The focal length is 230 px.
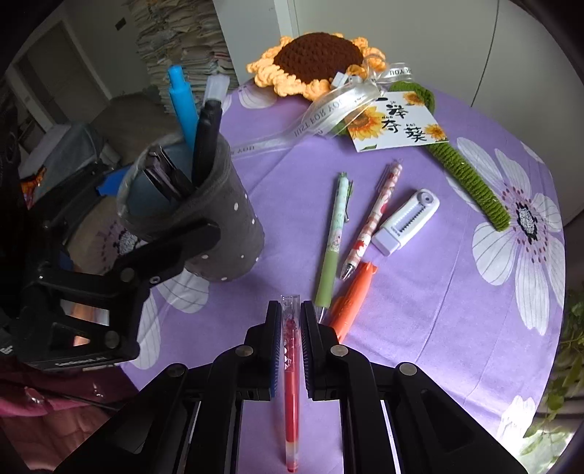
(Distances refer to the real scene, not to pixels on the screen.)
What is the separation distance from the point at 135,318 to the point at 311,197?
170mm

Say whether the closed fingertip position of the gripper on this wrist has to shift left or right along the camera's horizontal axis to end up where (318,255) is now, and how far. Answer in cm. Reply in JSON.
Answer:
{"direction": "right", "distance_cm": 2.1}

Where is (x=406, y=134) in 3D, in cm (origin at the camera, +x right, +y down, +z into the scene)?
(12.1, -12.0, 19.0)

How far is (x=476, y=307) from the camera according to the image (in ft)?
0.46

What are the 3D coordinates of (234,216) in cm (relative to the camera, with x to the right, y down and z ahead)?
(-3.0, -1.8, 12.1)

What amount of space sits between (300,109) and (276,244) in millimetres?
198

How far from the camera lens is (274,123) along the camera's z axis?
0.25m

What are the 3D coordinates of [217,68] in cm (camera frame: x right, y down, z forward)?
(-33.3, -82.9, 74.3)

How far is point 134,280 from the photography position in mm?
76

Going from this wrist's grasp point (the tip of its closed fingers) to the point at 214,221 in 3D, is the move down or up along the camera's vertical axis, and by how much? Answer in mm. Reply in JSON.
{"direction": "up", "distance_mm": 51}

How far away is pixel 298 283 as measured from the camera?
0.17m

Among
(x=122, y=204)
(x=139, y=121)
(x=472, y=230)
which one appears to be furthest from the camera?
(x=139, y=121)

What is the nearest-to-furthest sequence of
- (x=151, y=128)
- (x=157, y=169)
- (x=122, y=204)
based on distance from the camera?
1. (x=157, y=169)
2. (x=122, y=204)
3. (x=151, y=128)

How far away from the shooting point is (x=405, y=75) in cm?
20.2

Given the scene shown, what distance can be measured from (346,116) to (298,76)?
11.6 cm

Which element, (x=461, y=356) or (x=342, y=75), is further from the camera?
(x=342, y=75)

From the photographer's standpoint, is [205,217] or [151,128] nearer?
[205,217]

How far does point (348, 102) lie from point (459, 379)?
0.27 meters

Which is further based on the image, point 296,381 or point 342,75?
point 342,75

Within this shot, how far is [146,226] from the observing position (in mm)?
89

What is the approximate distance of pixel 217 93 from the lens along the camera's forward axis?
3.03 inches

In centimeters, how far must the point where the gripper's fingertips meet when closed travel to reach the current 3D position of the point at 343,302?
4.6

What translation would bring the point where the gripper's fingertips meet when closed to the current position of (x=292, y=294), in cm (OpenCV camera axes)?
(0.0, -0.2, 4.1)

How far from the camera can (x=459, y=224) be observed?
17.3cm

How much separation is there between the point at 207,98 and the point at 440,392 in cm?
14.2

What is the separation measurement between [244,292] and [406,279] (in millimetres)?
130

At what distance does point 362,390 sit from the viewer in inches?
2.23
